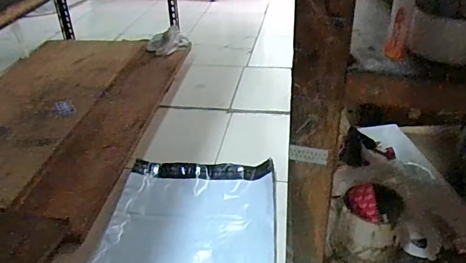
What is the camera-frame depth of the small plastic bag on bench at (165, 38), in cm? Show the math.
Edges: (147, 50), (180, 32)
Actual size across the view ~ 14.8 cm
Size in the image = sqrt((180 - 147)**2 + (50 - 32)**2) = 38 px
Focal length ~ 410 px
Depth = focal length * actual size / size in the image = 410 * 14.8 / 38 = 159.7 cm
